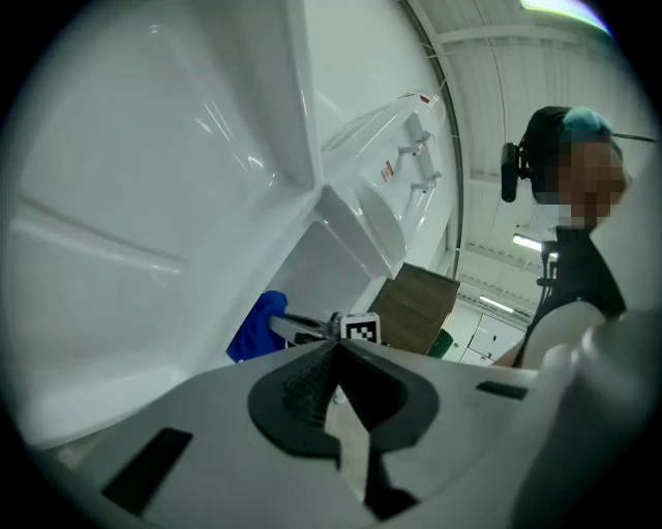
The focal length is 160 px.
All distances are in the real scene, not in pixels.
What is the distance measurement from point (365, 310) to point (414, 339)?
1.250ft

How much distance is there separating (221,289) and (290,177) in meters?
0.149

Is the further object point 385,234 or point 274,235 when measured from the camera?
point 385,234

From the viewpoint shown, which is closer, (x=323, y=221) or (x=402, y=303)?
(x=323, y=221)

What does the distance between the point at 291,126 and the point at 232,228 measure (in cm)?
11.2

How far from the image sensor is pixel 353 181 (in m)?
0.217

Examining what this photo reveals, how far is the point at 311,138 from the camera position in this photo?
12.1cm

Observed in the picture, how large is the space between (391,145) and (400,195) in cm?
12.7

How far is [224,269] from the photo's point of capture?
0.150m

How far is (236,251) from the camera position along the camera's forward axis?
15.3cm

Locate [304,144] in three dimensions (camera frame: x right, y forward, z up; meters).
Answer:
(-0.026, 0.123, 0.112)

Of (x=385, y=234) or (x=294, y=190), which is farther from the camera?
(x=385, y=234)

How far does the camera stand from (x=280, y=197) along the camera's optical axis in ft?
0.553

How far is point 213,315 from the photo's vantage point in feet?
0.501

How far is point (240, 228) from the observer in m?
0.149

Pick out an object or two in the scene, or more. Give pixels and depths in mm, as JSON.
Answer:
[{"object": "blue cloth", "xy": [257, 325], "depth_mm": 247}]

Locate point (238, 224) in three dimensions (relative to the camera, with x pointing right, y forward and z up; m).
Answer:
(-0.098, 0.146, 0.041)

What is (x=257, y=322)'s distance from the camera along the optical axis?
247mm
